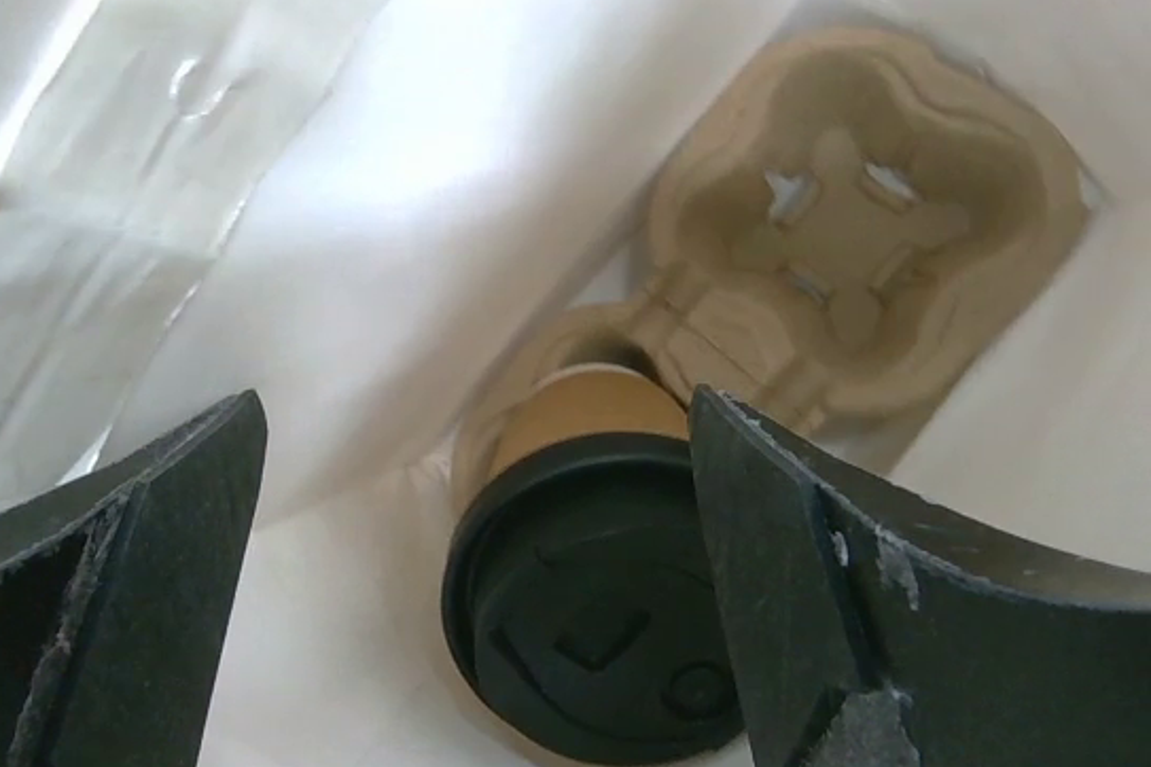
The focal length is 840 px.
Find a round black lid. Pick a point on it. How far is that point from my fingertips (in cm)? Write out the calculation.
Where the fingertips would meet: at (475, 412), depth ≈ 14.9 cm
Round black lid: at (583, 632), depth ≈ 17.4 cm
Forward = object depth − fingertip depth = 17.4 − 14.9 = 2.5 cm
Right of the fingertips ≈ 2.2 cm
Down from the fingertips ≈ 5.0 cm
Distance = √(forward² + right² + down²) = √(2.5² + 2.2² + 5.0²) = 6.0 cm
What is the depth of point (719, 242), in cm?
26.6
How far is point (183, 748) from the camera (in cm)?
10.9
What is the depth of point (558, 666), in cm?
17.7
